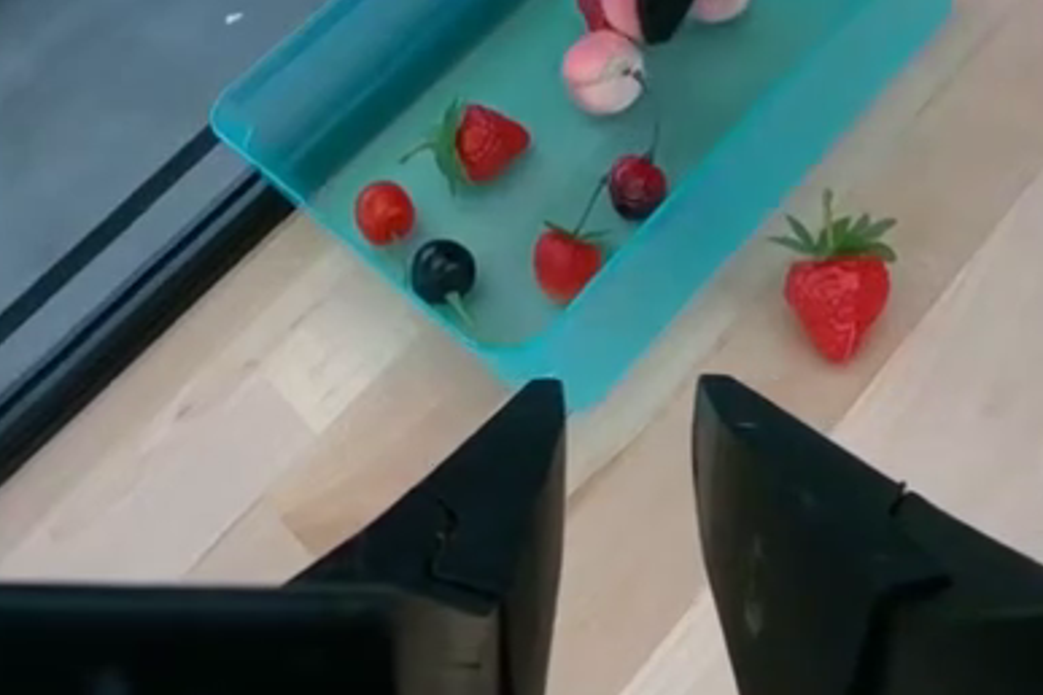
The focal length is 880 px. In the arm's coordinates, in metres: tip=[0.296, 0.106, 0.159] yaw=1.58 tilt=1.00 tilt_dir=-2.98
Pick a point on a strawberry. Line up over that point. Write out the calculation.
Strawberry: at (481, 141)
Spot straight below the gripper: (708, 688)
Gap right in the image ≈ -0.063 m
Gap up in the image ≈ 0.199 m
Image right, in the arm's axes = (cos(yaw), sin(yaw)) = (cos(1.58), sin(1.58)) = (-0.009, 1.000)
Image up, in the arm's axes = (-sin(yaw), cos(yaw)) = (-1.000, -0.009)
Move = gap right × image right + gap up × image up = -0.063 × (-0.009, 1.000) + 0.199 × (-1.000, -0.009) = (-0.198, -0.065) m
New position = tip + move = (0.296, 0.106) + (-0.198, -0.065) = (0.098, 0.041) m
Length of the move = √((-0.198)² + (-0.065)²) = 0.208 m
Lined up before the move (within 0.02 m)? 0.208 ≥ 0.02, so no
